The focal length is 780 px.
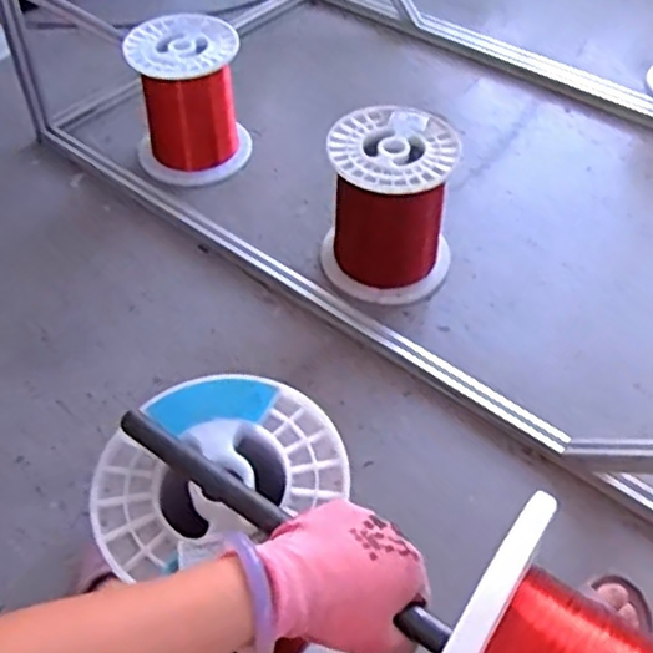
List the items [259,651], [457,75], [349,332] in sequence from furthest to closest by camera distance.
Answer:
[457,75]
[349,332]
[259,651]

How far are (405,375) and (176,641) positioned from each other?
0.801 m

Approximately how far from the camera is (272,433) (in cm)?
56.4

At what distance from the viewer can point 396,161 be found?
1.100 m

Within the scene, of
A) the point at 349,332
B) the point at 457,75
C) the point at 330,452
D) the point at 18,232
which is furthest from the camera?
the point at 457,75

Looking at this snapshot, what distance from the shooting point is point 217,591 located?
40.7 centimetres

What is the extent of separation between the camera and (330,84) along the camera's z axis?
1.641m

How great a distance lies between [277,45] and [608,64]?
74.6 centimetres

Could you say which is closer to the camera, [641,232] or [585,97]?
[641,232]

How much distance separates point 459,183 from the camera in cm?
139.1

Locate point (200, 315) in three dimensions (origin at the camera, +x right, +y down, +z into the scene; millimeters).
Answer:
(-190, -18, 1178)

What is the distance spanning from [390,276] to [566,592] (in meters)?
0.820

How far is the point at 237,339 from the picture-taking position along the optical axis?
115.8 cm

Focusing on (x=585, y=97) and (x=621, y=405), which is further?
(x=585, y=97)

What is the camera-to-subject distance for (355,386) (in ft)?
3.713

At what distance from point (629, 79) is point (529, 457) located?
0.999 metres

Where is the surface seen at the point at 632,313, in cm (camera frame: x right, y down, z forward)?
(49.2, -2.3, 125.3)

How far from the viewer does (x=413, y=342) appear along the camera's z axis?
1.195 meters

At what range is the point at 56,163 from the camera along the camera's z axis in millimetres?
1416

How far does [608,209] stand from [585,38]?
581 millimetres

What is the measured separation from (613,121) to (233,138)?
76.4 cm

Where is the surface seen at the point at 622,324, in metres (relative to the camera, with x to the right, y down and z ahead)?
(0.467, -0.005, 1.233)
